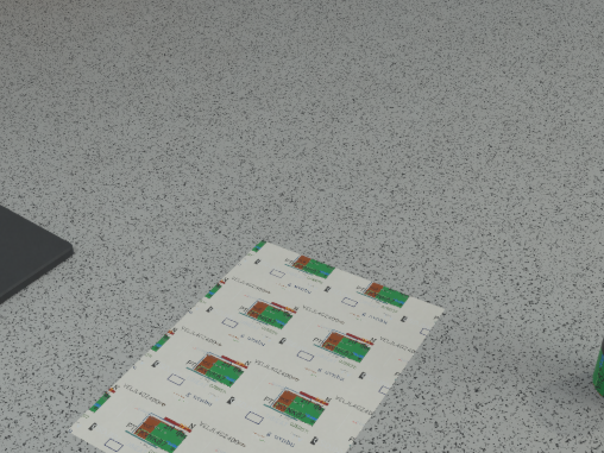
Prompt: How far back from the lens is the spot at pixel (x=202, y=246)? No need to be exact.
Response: 917 millimetres

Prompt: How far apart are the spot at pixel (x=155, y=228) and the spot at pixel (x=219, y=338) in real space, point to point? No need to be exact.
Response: 187 millimetres

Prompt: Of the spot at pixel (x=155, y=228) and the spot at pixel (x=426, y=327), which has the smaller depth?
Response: the spot at pixel (x=426, y=327)

